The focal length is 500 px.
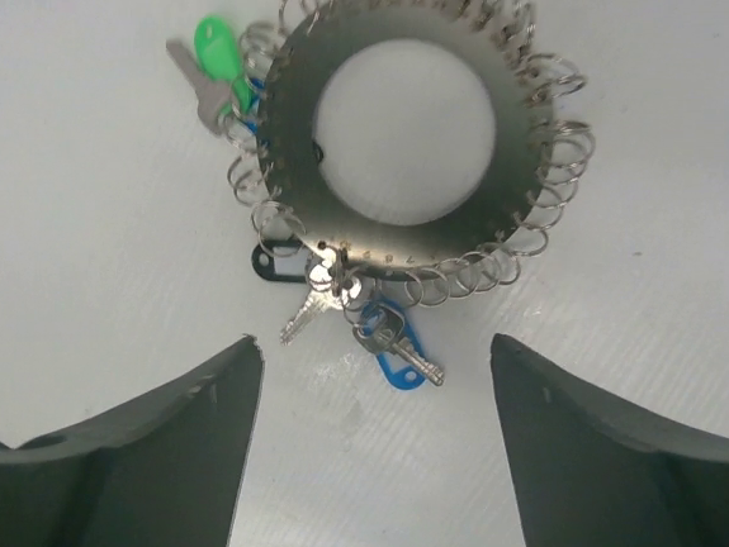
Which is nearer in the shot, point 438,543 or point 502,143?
point 502,143

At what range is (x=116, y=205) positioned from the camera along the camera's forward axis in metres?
0.258

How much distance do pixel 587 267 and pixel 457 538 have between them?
0.154 metres

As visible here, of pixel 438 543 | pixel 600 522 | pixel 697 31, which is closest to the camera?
pixel 600 522

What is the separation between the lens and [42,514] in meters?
0.063

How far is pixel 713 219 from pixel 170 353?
27.4cm

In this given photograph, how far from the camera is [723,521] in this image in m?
0.056

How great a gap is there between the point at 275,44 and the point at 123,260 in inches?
5.26

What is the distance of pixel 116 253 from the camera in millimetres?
261

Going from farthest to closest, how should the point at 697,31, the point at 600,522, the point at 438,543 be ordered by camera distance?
the point at 438,543
the point at 697,31
the point at 600,522

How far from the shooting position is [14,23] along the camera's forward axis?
0.842ft

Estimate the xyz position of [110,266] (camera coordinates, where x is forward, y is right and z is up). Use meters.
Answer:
(0.262, -0.132, 0.004)

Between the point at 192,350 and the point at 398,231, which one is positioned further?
the point at 192,350

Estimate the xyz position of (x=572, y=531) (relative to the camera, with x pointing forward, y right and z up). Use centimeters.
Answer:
(10.2, 4.4, -5.5)

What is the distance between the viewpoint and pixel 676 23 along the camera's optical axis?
0.707ft

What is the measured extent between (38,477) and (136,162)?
8.77 inches

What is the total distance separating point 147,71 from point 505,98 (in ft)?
0.573

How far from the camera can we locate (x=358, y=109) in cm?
23.8

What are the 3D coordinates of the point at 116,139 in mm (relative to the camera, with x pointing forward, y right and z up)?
(255, -126, 68)

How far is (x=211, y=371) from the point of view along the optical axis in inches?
4.87

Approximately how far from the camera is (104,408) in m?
0.090

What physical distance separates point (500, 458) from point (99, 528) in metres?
0.208
